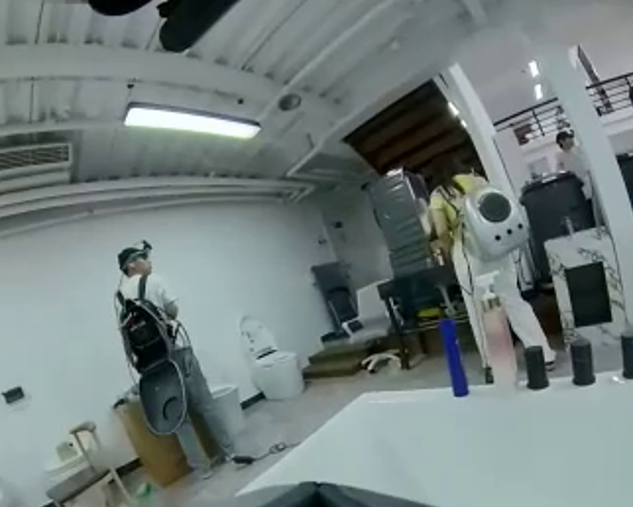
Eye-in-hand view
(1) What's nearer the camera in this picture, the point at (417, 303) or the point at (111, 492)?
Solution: the point at (111, 492)
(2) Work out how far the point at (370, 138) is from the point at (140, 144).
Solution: ~2.69 metres
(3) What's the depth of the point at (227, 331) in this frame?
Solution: ~3.30 metres
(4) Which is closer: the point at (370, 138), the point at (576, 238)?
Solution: the point at (576, 238)
